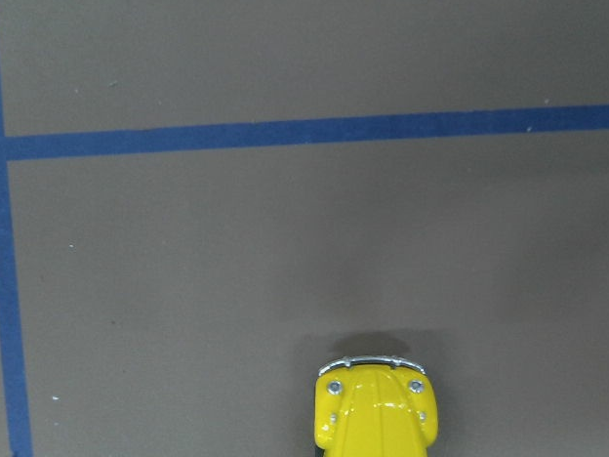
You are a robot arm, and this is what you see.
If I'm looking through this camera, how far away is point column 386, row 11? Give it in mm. It's roughly 187 mm from the lens.
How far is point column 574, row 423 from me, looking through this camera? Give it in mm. 198 mm from the camera.
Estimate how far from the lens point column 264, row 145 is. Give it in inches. 7 in from the camera.
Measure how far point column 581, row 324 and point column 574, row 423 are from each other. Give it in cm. 4 cm or so.
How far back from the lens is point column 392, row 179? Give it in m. It's 0.19 m away.
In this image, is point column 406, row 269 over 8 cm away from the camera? yes
